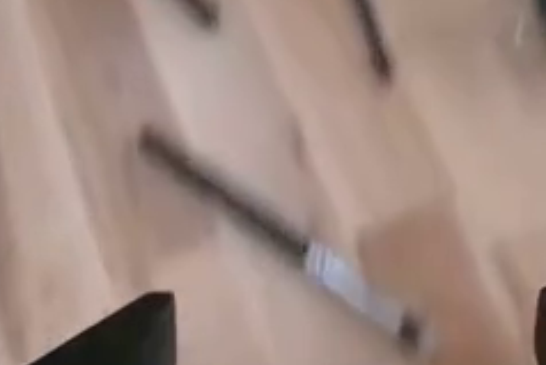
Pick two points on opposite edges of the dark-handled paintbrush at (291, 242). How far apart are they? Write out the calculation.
Physical size ~ 13.7 cm
Opposite edges: (143, 130), (430, 347)
Size in pixels = sqrt((430 - 143)**2 + (347 - 130)**2) = 360 px
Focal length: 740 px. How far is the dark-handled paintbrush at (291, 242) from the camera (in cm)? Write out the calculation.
Depth = focal length * physical size / size in pixels = 740 * 13.7 / 360 = 28.2 cm
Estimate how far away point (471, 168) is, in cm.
27.9
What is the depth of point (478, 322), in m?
0.26
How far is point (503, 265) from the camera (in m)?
0.27
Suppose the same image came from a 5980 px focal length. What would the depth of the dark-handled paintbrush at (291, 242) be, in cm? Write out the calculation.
Depth = focal length * physical size / size in pixels = 5980 * 13.7 / 360 = 227.6 cm
